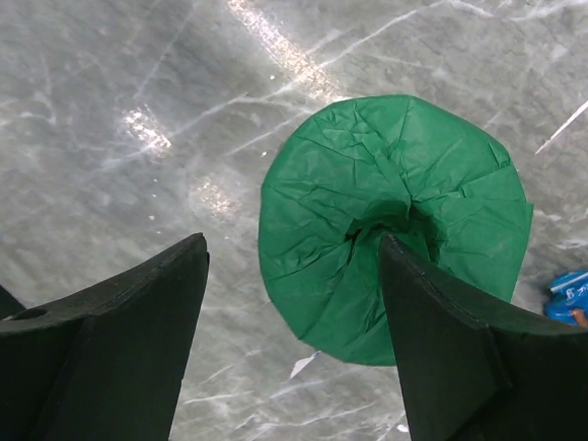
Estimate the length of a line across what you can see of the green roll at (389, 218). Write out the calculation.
Physical size ≈ 10.9 cm
Opposite edges: (267, 287), (507, 153)
Apparent size = sqrt((507 - 267)^2 + (287 - 153)^2) = 275 px
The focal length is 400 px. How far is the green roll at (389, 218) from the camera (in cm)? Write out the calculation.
Distance = focal length * physical size / apparent size = 400 * 10.9 / 275 = 15.9 cm
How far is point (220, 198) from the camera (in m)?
0.271
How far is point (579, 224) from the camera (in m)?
0.263
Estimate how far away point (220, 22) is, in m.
0.256
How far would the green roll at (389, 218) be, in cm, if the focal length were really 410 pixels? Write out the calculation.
Distance = focal length * physical size / apparent size = 410 * 10.9 / 275 = 16.3 cm
